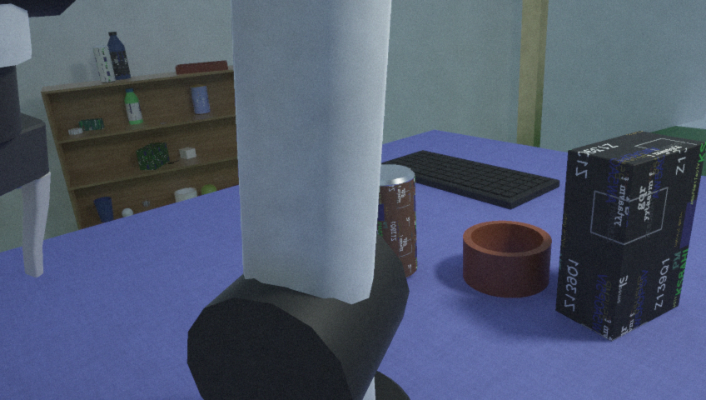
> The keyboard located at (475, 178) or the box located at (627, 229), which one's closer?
the box
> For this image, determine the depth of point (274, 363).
27.0 centimetres
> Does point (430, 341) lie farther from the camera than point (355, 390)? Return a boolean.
true
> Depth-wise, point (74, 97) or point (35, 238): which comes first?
point (35, 238)
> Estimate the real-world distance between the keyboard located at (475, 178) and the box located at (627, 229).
43.2 centimetres
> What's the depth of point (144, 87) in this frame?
216.7 centimetres
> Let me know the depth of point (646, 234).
44.0 centimetres
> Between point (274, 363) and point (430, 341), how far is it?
24.3 centimetres
